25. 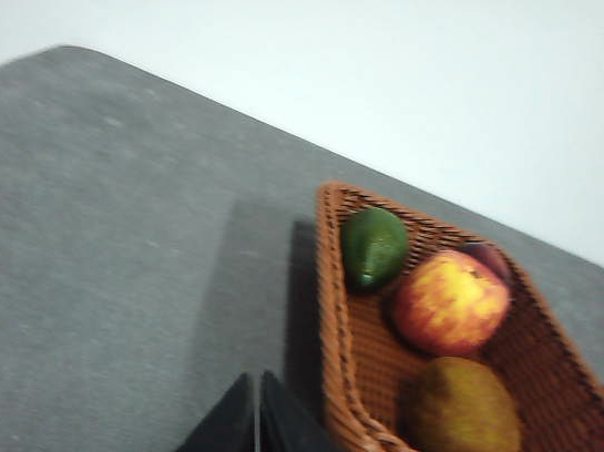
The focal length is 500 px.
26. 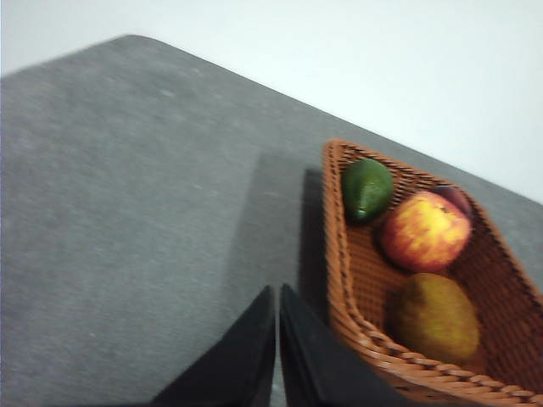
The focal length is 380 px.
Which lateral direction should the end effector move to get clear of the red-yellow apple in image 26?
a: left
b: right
a: left
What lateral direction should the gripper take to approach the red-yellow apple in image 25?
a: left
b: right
b: right
